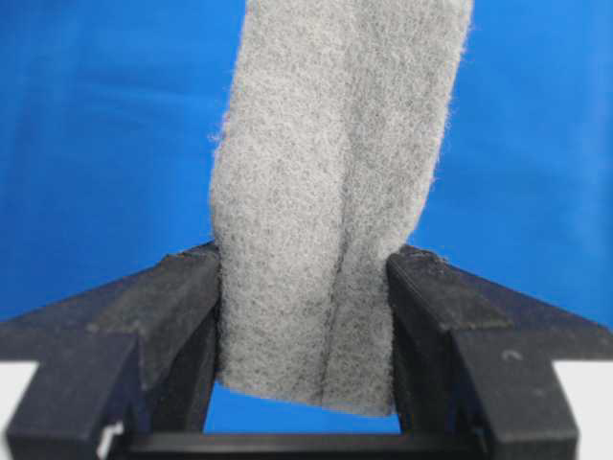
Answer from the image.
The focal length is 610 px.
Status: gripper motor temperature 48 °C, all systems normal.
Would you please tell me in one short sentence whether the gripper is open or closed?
The gripper is partly open, with its jaws on either side of the fabric.

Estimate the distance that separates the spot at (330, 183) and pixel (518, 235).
Roughly 17.1 centimeters.

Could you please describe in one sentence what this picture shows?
A piece of grey, fuzzy fabric sits between two dark gripper fingers, in front of a blurry blue background.

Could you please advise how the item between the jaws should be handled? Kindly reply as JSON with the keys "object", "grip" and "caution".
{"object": "grey felt-like cloth", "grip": "pinch the fabric firmly between both jaws", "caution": "move it slowly so that it does not slip or snag"}

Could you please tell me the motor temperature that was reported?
It is 48 °C.

